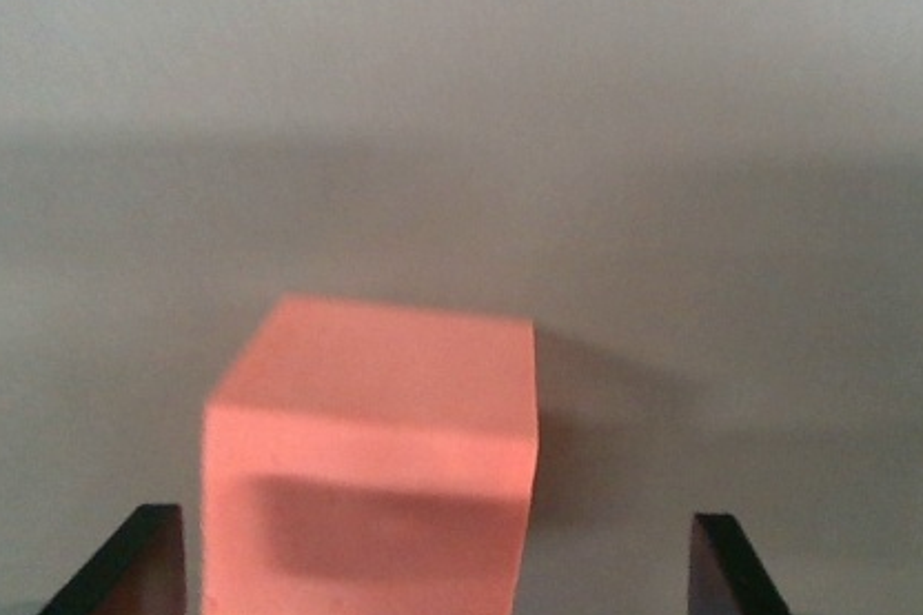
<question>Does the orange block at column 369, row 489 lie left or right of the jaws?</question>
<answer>left</answer>
